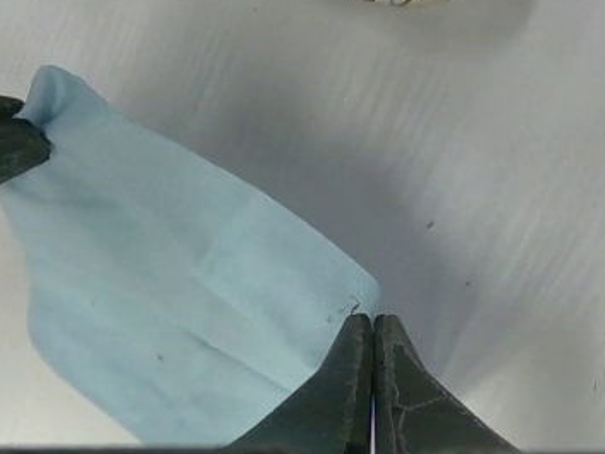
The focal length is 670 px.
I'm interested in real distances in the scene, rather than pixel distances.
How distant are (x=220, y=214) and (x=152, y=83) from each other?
0.07m

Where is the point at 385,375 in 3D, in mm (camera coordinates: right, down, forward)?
(13, 23, 103)

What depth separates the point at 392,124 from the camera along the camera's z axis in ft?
0.66

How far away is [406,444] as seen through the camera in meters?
0.08

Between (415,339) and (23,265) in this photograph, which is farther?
(23,265)

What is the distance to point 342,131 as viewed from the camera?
20.7 cm

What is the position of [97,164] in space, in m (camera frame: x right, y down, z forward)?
(-0.050, -0.015, 0.172)

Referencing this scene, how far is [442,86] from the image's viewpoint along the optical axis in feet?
0.64

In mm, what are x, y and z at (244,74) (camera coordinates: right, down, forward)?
(-18, -48, 218)

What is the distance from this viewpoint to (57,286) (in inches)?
9.25

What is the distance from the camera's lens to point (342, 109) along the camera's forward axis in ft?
0.68

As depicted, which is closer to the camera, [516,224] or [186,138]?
[516,224]

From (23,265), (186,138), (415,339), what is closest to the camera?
(415,339)

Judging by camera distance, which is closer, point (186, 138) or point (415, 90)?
point (415, 90)

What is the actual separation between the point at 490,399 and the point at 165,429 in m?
0.11

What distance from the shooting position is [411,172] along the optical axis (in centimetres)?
19.9

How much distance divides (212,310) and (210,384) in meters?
0.03

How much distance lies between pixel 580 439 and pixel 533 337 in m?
0.03

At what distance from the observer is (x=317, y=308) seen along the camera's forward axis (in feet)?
0.57

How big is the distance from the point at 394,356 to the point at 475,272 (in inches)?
3.44

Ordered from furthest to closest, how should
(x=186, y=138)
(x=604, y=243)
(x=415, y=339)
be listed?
(x=186, y=138) → (x=415, y=339) → (x=604, y=243)

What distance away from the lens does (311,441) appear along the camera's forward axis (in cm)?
8.0

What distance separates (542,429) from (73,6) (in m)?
0.21
